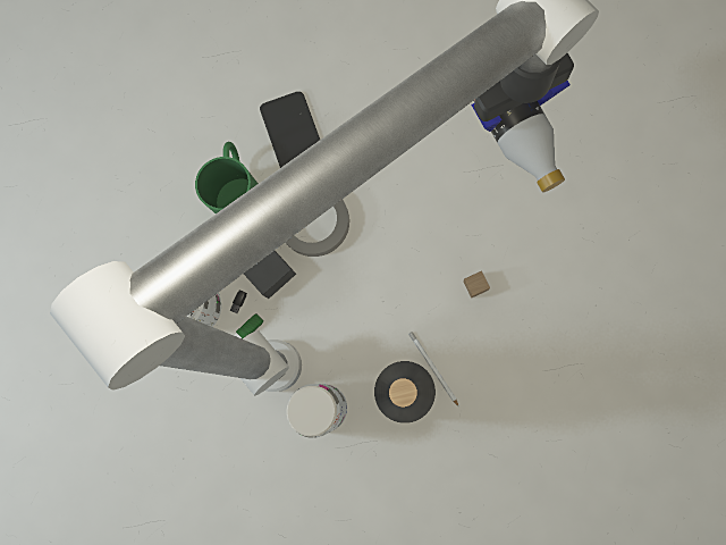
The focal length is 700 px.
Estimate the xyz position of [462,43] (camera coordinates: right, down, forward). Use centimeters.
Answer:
(7.8, -18.0, 54.4)

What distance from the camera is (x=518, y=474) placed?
1.012m

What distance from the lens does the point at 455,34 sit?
1130mm

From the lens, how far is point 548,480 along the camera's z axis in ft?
3.305

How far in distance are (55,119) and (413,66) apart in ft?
1.922

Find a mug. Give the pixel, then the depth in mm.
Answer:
(222, 179), 1093 mm

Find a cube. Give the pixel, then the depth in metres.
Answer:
[477,284], 1.033 metres

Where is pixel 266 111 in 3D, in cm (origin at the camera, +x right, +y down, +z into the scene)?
(-15.4, -25.6, 112.4)

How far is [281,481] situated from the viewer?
3.402 feet

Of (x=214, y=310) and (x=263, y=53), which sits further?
(x=263, y=53)

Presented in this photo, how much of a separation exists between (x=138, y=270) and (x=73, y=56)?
0.846m

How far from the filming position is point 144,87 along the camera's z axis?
45.46 inches

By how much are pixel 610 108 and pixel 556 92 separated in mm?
392

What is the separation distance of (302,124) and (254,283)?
0.884ft

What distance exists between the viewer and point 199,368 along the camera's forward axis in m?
0.637

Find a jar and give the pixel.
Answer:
(317,410)

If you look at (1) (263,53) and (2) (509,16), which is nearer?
(2) (509,16)

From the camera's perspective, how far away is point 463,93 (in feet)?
1.759

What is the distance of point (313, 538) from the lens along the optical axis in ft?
3.348

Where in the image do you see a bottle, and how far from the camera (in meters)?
(404, 392), 0.748 meters

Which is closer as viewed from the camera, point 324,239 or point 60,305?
point 60,305
